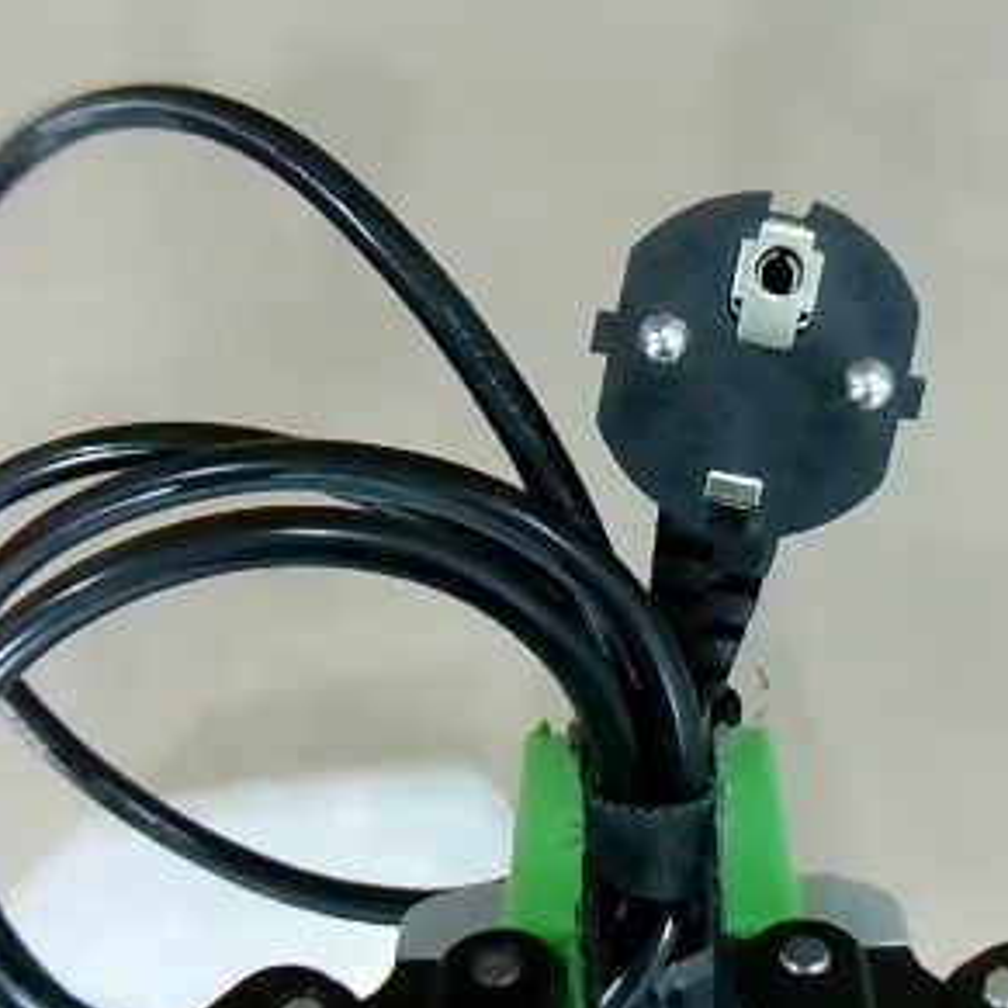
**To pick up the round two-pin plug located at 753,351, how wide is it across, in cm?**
3 centimeters

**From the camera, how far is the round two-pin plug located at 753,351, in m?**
0.13 meters

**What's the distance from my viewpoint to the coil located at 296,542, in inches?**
5 inches

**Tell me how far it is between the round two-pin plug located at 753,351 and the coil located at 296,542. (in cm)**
5 centimeters

